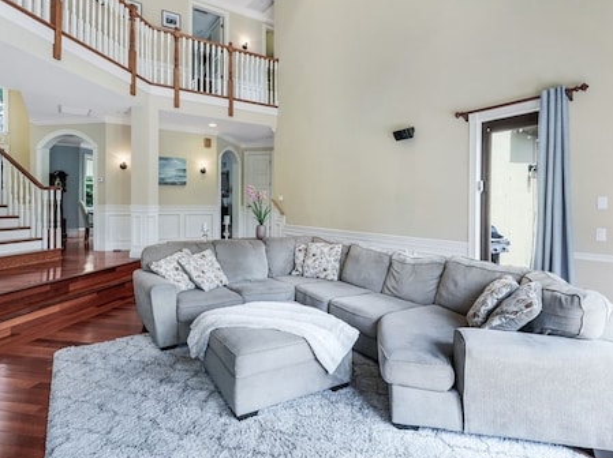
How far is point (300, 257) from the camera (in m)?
4.367
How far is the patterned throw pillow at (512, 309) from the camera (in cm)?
214.6
